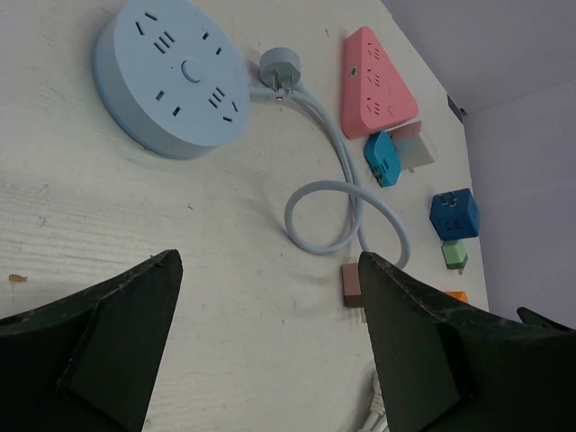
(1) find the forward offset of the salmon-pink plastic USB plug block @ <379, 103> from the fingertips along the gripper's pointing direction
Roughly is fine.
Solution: approx. 0.29 m
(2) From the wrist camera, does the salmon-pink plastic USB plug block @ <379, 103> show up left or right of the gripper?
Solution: right
